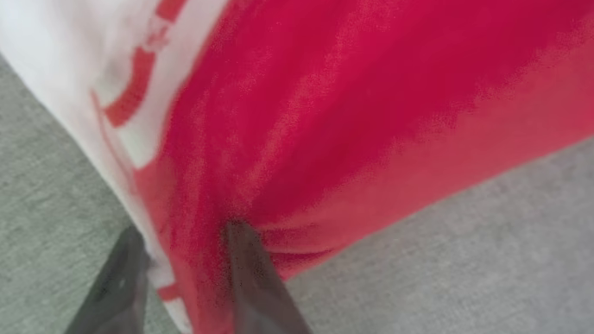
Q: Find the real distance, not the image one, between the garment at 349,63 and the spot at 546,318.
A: 8.5 cm
